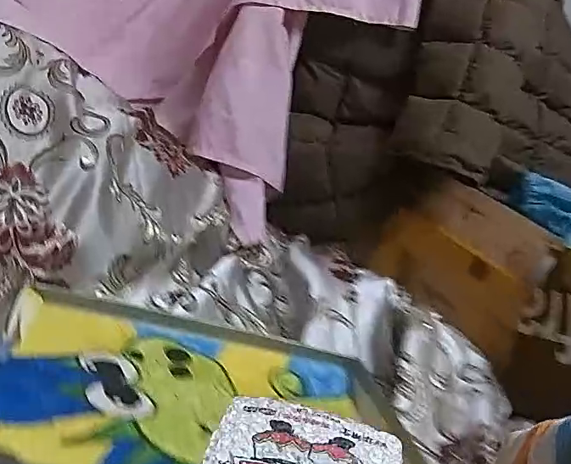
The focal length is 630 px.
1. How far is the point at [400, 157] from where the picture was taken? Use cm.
around 83.8 cm
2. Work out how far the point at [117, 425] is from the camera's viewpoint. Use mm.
around 451 mm
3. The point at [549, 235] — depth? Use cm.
around 75.0 cm
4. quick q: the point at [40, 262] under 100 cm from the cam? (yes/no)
yes
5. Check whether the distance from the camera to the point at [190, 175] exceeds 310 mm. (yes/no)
yes
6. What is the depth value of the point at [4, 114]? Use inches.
around 24.2 in
